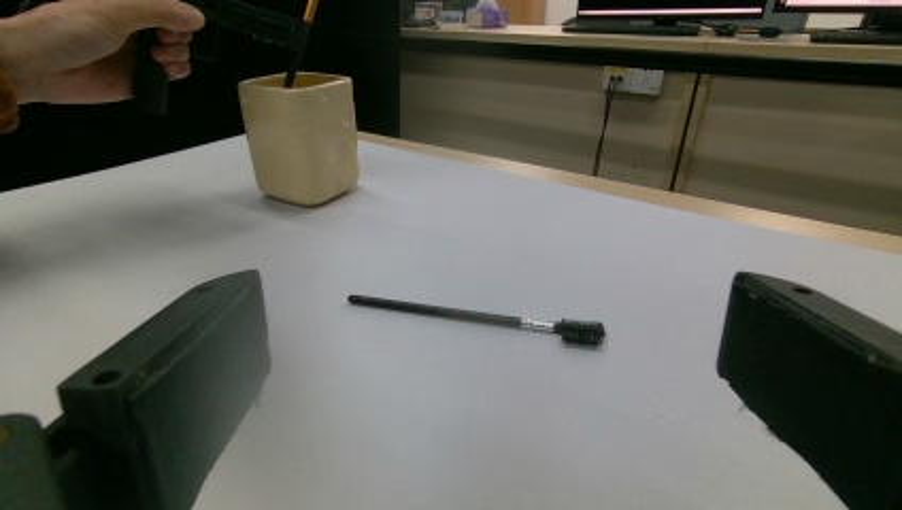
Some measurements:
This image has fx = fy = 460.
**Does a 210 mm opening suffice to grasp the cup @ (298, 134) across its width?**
yes

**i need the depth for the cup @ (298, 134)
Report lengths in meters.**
Somewhere near 0.402 m.

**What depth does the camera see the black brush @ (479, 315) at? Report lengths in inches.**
11.4 in from the camera.

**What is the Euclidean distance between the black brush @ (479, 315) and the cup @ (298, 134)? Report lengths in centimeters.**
Just about 23.6 cm.

